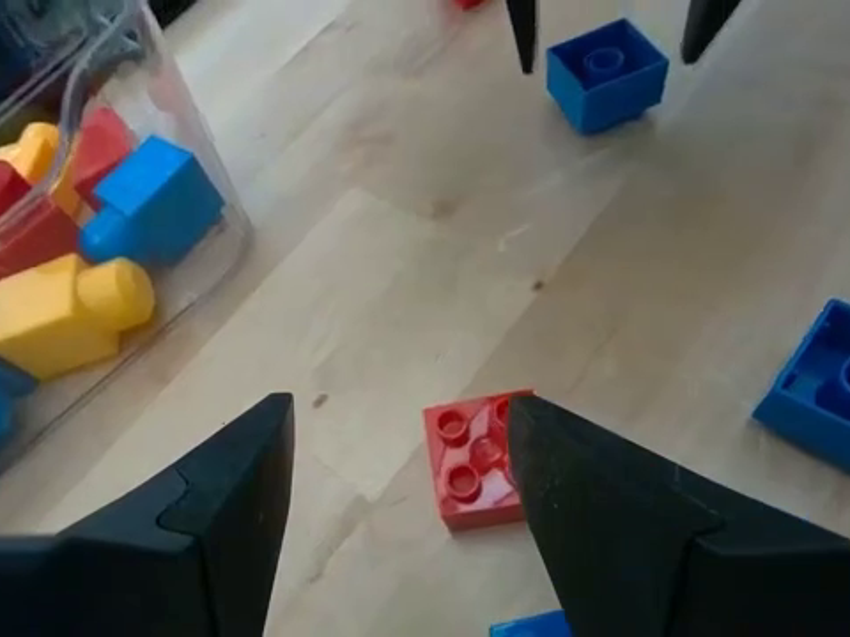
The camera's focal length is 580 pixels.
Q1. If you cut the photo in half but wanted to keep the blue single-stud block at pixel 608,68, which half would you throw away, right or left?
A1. left

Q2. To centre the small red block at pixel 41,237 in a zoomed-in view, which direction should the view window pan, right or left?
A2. left

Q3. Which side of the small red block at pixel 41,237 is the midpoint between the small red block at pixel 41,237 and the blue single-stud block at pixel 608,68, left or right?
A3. right

